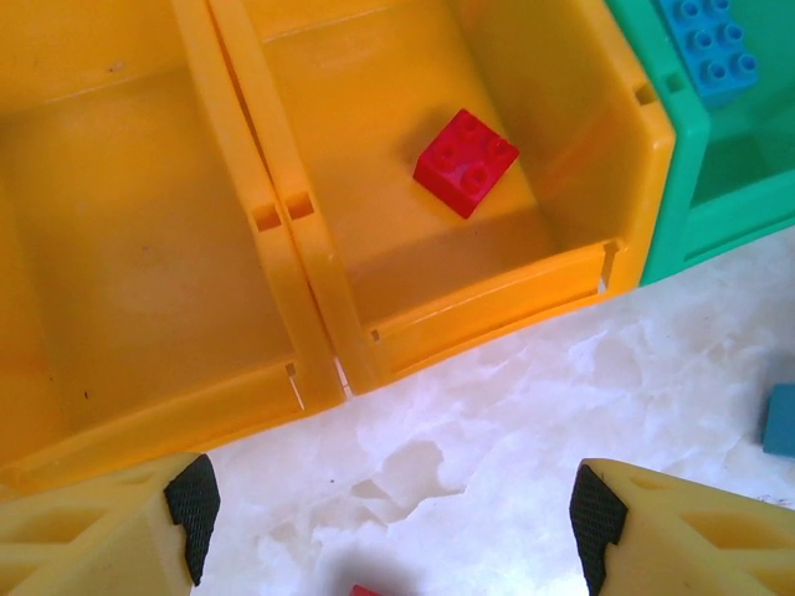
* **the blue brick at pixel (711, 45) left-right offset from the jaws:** Right by 14 centimetres.
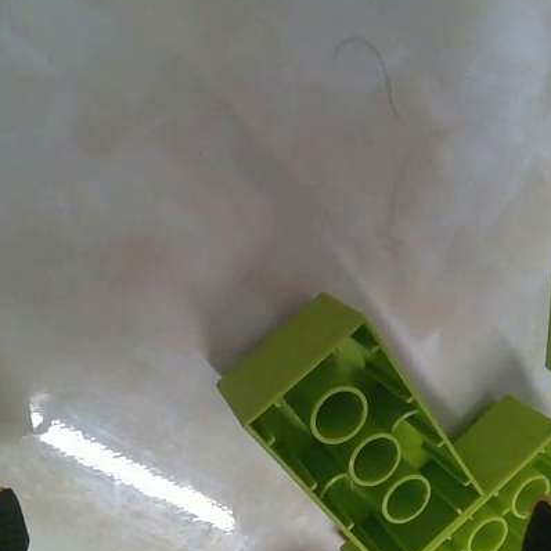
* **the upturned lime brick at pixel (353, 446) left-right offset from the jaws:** Right by 2 centimetres.
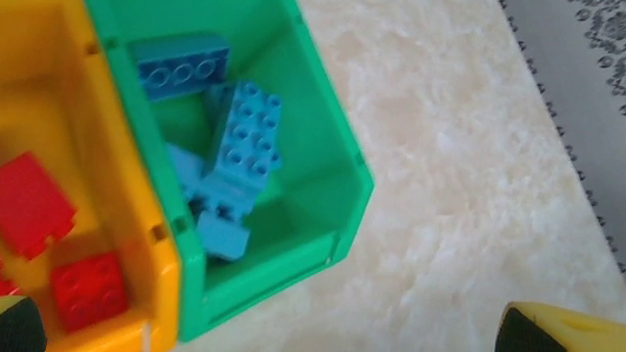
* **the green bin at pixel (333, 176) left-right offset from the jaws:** Right by 4 centimetres.
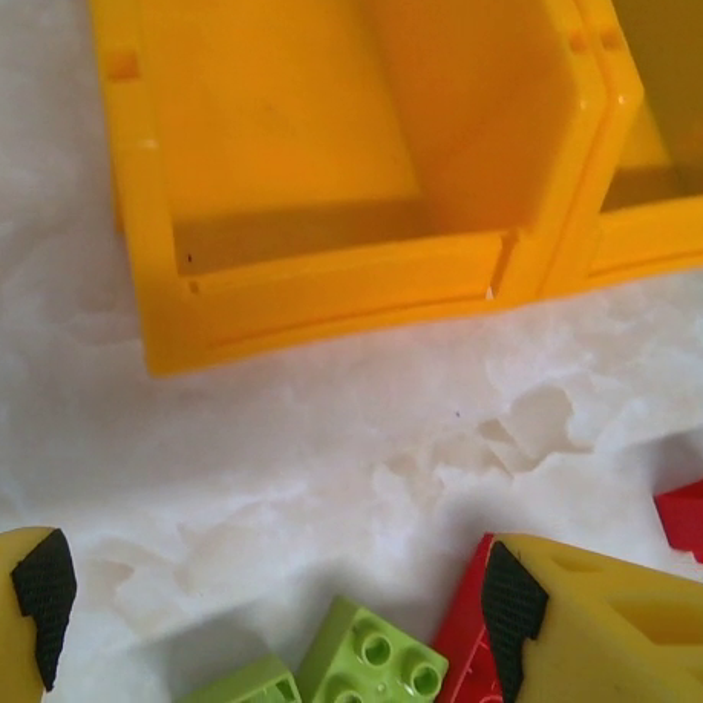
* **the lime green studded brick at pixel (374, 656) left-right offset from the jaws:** Right by 3 centimetres.
